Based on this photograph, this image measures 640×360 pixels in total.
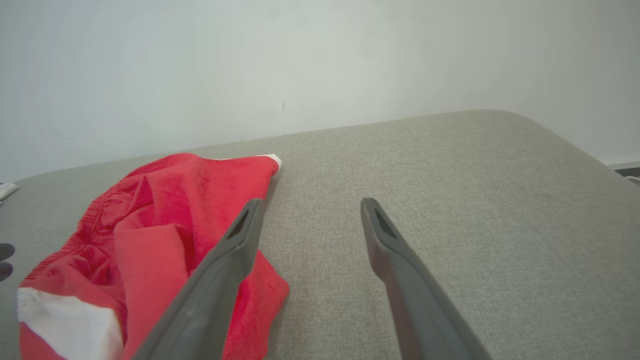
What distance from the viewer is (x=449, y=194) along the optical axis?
0.243 m

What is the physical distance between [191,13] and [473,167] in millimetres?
519

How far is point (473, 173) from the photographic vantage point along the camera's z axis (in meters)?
0.266

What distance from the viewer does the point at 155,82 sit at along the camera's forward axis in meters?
0.501

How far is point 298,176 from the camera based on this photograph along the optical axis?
293 millimetres

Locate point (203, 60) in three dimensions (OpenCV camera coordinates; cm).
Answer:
(-22.5, -23.3, 47.8)

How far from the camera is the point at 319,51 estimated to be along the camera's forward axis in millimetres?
470

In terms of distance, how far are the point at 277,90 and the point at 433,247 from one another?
43.5 centimetres

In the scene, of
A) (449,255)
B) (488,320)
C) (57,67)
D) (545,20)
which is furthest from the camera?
(57,67)

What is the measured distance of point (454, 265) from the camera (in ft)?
0.612

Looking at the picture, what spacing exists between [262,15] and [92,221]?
1.346 feet

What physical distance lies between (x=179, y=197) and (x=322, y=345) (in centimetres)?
16.8

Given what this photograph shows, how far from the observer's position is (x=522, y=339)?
0.475ft

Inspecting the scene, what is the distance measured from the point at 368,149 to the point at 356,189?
0.086 metres

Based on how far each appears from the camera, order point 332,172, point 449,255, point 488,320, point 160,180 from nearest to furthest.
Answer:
point 488,320
point 449,255
point 160,180
point 332,172

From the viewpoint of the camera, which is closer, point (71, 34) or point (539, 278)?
point (539, 278)

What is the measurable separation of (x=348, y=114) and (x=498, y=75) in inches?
12.56

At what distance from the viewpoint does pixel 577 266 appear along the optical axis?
6.77 inches

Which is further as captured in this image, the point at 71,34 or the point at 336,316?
the point at 71,34

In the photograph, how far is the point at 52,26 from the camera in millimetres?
436

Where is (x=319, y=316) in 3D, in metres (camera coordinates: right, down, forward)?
(0.001, 0.097, 0.172)

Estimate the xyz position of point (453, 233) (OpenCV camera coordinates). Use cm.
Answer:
(11.6, 4.7, 20.8)

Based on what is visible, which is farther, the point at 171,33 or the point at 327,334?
the point at 171,33
